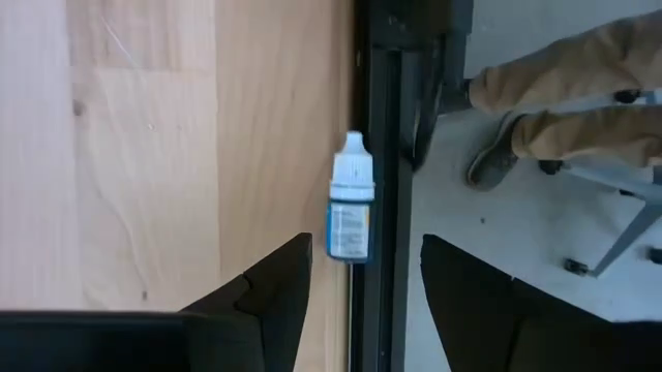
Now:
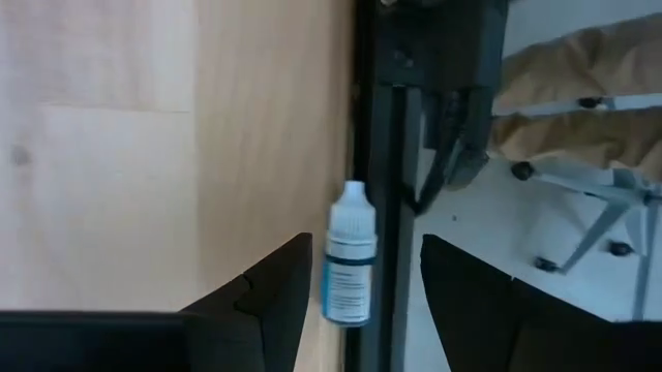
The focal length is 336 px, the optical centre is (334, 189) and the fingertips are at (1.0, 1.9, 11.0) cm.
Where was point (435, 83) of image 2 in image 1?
[419, 36]
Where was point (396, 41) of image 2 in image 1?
[388, 8]
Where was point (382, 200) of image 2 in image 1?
[380, 157]
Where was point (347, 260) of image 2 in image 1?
[347, 201]
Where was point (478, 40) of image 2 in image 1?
out of view
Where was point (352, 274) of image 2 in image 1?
[353, 214]
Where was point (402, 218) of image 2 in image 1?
[400, 176]
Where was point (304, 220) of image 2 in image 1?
[309, 182]
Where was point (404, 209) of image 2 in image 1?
[402, 166]
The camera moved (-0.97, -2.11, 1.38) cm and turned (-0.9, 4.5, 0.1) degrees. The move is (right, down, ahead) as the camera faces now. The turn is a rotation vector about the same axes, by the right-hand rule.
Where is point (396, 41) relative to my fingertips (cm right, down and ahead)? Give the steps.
In image 1: (388, 8)
Lens distortion: small
Corrected for the turn = (388, 8) rotated by (0.9, -4.5, -0.1) degrees = (361, 3)
Parallax in y = 3 - 41 = -38 px
Pixels from centre = 3 - 189 = -186 px
Depth = (focal length * move down - pixels from centre * move ahead) / parallax = (336 * (-2.11) - (-186) * 1.38) / (-38) = (-708.96 - (-256.68)) / (-38) = -452.28 / (-38) = 11.9 cm
Right of the camera = (x - centre x) * depth / focal length = (396 - 334) * 11.9 / 336 = 2.2 cm
Down from the camera = (y - centre y) * depth / focal length = (41 - 189) * 11.9 / 336 = -5.2 cm
Offset = (right, down, depth) - fingertips = (2.2, -5.2, 11.9) - (1.0, 1.9, 11.0) = (1.2, -7.1, 0.9) cm
Between the fingers? no
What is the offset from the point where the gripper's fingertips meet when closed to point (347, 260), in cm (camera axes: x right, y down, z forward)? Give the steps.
In image 1: (347, 201)
Lens distortion: small
Corrected for the turn = (347, 201) rotated by (0.9, -4.5, -0.1) degrees = (321, 196)
Parallax in y = 196 - 260 = -64 px
Pixels from centre = 196 - 189 = 7 px
Depth = (focal length * move down - pixels from centre * move ahead) / parallax = (336 * (-2.11) - 7 * 1.38) / (-64) = (-708.96 - 9.66) / (-64) = -718.62 / (-64) = 11.2 cm
Right of the camera = (x - centre x) * depth / focal length = (347 - 334) * 11.2 / 336 = 0.4 cm
Down from the camera = (y - centre y) * depth / focal length = (260 - 189) * 11.2 / 336 = 2.4 cm
Offset = (right, down, depth) - fingertips = (0.4, 2.4, 11.2) - (1.0, 1.9, 11.0) = (-0.6, 0.5, 0.2) cm
Between the fingers? yes
